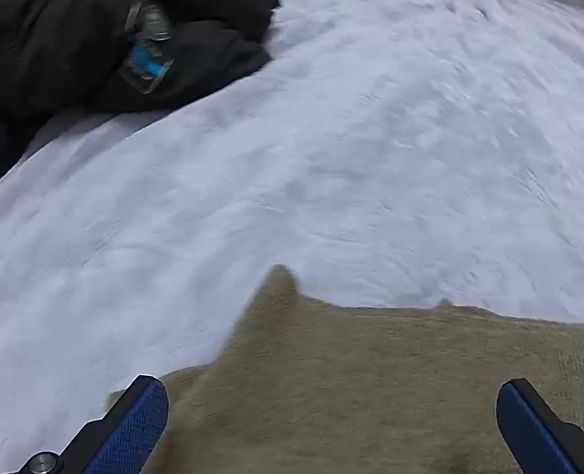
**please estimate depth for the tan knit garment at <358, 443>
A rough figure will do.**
139 mm

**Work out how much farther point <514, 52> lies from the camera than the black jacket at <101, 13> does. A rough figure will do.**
173 mm

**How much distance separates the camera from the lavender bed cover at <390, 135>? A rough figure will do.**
291 mm

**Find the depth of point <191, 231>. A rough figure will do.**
246 mm

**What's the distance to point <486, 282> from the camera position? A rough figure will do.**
194 mm

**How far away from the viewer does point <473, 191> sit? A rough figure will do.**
243 mm

